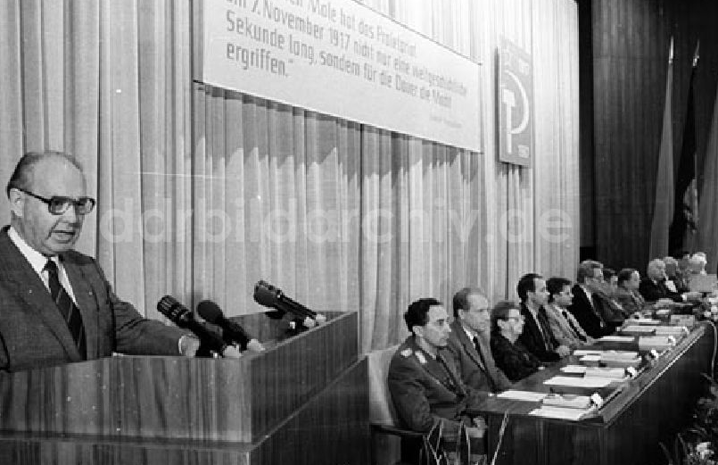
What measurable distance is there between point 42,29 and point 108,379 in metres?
1.64

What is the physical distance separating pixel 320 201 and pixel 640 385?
190 cm

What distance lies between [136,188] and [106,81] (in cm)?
40

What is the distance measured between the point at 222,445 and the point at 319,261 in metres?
2.92

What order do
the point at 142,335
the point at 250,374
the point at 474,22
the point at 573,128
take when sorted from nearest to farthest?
the point at 250,374 < the point at 142,335 < the point at 474,22 < the point at 573,128

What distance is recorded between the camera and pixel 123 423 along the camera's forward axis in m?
1.52

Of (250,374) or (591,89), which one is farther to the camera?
(591,89)

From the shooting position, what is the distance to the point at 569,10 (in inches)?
385

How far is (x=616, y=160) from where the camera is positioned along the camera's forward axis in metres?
10.5

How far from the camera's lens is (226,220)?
3619 millimetres

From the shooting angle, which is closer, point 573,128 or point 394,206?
point 394,206

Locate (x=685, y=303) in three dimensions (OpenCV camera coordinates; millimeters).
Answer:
(2624, 567, 6748)

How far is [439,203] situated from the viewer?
596 cm

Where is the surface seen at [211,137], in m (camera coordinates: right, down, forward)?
(-0.62, -0.40, 3.54)

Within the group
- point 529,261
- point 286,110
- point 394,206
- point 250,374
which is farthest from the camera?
point 529,261

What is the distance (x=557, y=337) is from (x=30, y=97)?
13.6 feet

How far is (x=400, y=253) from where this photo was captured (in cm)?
532

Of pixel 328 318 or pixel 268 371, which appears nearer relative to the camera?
pixel 268 371

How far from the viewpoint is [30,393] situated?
154 cm

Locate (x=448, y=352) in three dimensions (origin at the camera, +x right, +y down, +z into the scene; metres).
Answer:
(0.45, 0.60, 4.23)

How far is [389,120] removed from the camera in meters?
4.63

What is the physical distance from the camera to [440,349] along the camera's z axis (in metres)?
4.14

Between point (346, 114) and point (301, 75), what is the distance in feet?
1.56
